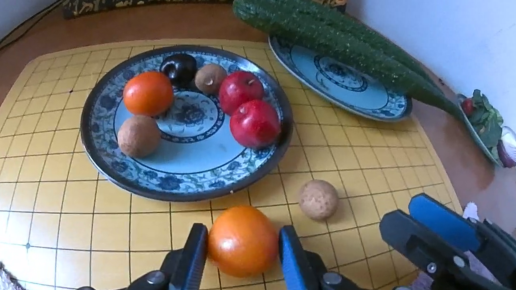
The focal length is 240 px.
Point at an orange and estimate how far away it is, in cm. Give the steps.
Pixel: (243, 241)
Edges: (208, 241), (278, 241)
Span in pixels = 278 - 208 = 70 px
True span ~ 3.2 cm
Depth = focal length * true span / span in pixels = 240 * 3.2 / 70 = 11.0 cm
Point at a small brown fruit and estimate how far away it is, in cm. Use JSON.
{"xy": [318, 199], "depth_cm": 13.2}
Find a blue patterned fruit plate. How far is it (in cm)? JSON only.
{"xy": [188, 176], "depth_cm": 14.2}
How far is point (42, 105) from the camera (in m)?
0.156
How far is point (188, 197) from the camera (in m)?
0.123
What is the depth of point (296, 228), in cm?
14.1
